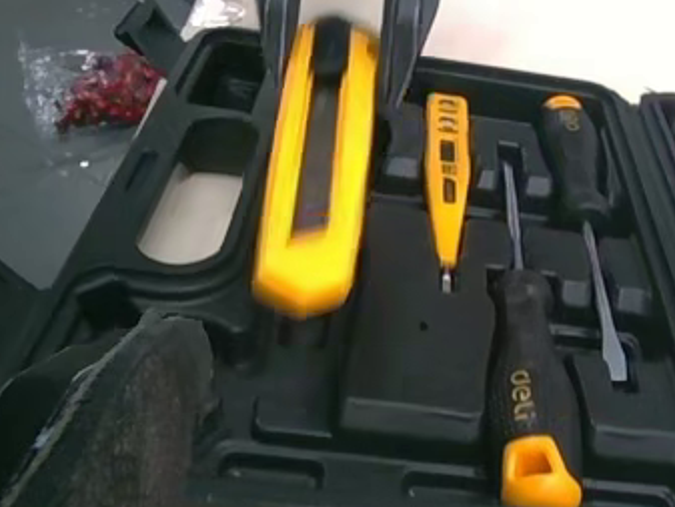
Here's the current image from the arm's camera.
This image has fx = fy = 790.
The point at (357, 217) appears at a camera distance of 8.6 inches.
The point at (31, 475) appears at a camera distance of 2.5 inches.
The point at (153, 109) appears at a camera distance of 11.6 inches.
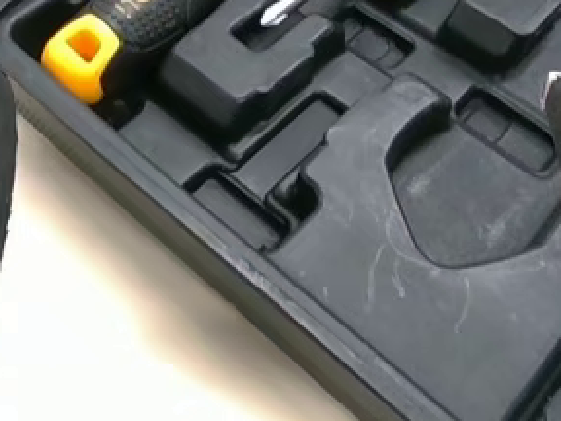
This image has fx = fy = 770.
The point at (343, 219) appears at a camera distance of 7.0 inches.
The point at (374, 135) appears at a camera distance of 7.6 inches.
The point at (129, 414) appears at a camera distance of 6.7 inches.
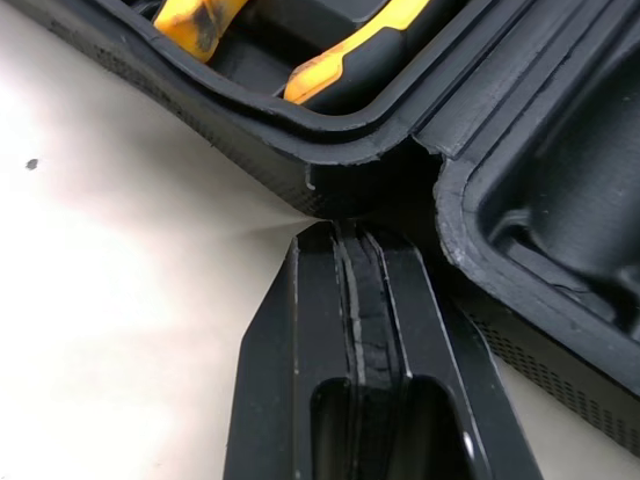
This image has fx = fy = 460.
The point at (177, 177) appears at a camera distance of 4.3 inches.
The point at (190, 240) appears at a camera distance of 4.0 inches.
The point at (422, 289) appears at a camera distance of 2.5 inches.
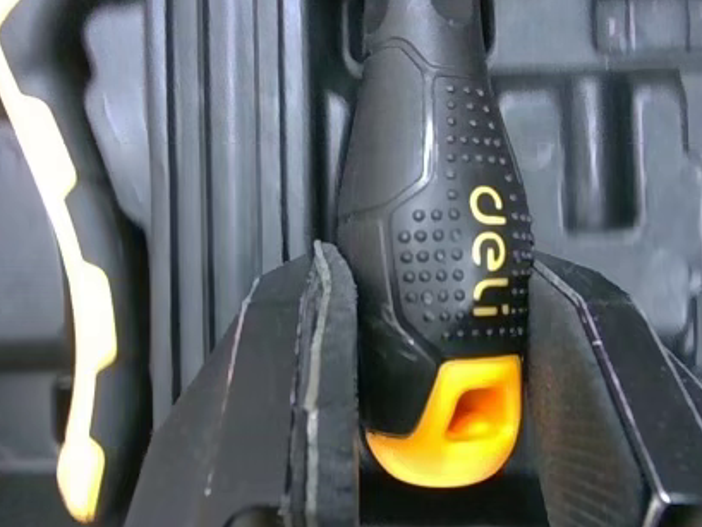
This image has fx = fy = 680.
The point at (301, 215) appears at a camera distance of 4.3 inches.
The point at (229, 359) appears at a camera distance of 2.7 inches.
The point at (270, 294) appears at a camera distance of 3.1 inches.
